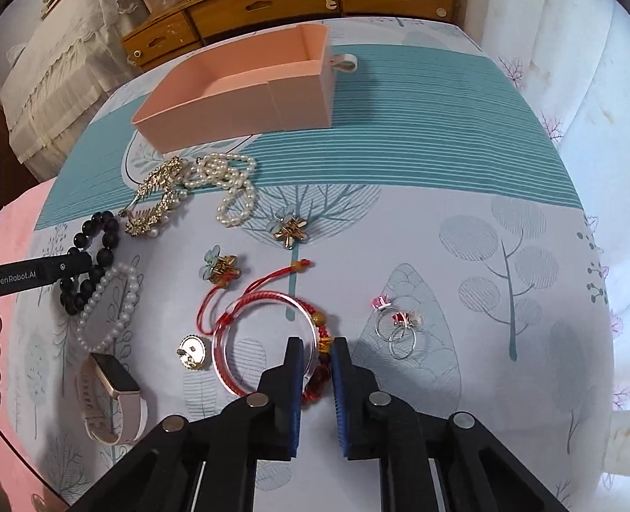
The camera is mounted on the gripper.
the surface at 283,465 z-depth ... 10.8 cm
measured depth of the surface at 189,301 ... 15.4 cm
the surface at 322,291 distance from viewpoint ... 14.2 cm
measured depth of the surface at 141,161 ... 23.1 cm
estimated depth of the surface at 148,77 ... 36.0 cm
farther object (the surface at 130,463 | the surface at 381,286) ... the surface at 381,286
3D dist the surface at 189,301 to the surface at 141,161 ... 18.2 cm
